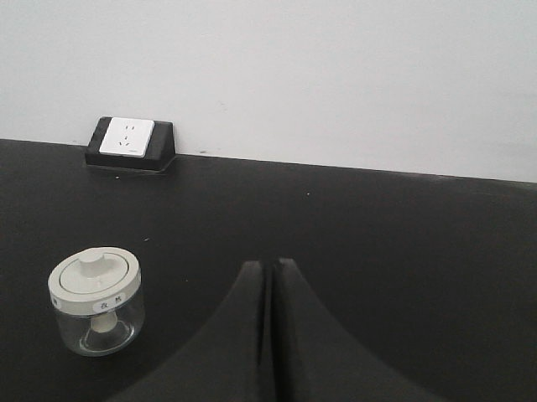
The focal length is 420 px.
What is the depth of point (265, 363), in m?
0.415
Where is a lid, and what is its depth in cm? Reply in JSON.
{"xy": [94, 280], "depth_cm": 38.3}
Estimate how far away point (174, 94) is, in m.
0.808
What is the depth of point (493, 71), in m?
0.724
